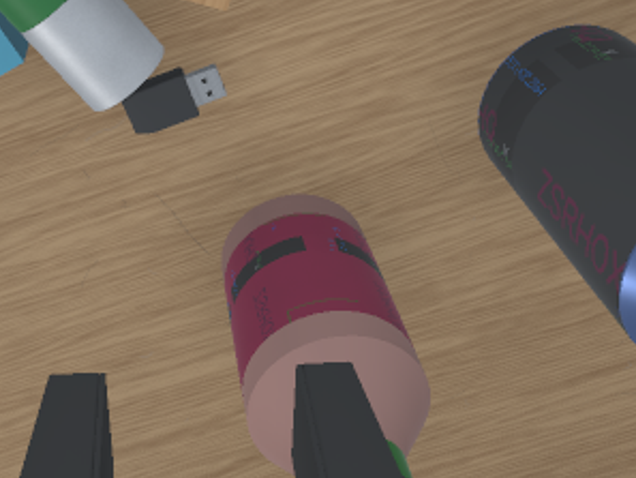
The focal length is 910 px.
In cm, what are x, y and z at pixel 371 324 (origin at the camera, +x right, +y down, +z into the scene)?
(1.7, 2.7, 29.9)

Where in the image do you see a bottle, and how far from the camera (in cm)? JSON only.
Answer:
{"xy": [315, 314], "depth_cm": 30.0}

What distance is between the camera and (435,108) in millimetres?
357

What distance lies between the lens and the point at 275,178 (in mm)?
360

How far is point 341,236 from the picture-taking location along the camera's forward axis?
34.5cm

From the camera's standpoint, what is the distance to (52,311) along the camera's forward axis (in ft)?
1.228

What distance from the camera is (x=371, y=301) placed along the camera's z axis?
1.025 ft

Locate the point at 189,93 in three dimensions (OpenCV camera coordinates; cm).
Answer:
(-4.6, -5.3, 32.4)

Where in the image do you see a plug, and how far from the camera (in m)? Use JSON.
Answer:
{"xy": [172, 97], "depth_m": 0.324}

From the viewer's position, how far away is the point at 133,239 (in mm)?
363

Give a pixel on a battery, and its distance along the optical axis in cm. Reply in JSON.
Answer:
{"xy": [69, 11], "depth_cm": 27.8}

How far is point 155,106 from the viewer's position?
0.324 m

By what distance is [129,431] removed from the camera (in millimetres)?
416
